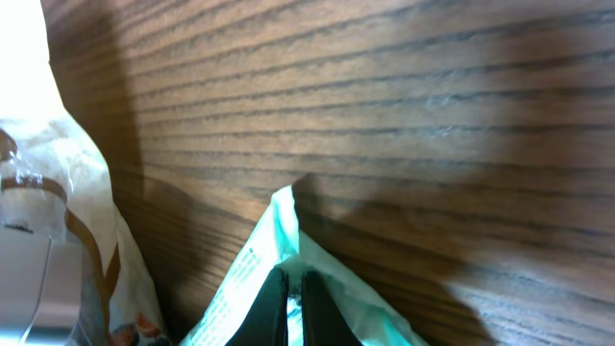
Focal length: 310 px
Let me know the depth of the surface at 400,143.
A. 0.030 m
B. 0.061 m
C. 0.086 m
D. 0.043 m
C

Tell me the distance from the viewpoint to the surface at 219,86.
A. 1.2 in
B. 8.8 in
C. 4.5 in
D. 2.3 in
C

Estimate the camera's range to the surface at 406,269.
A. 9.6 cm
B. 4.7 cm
A

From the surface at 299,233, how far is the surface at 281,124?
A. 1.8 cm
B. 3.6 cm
B

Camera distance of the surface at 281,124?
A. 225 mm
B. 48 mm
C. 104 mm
C

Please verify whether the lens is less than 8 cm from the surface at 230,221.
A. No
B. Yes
A

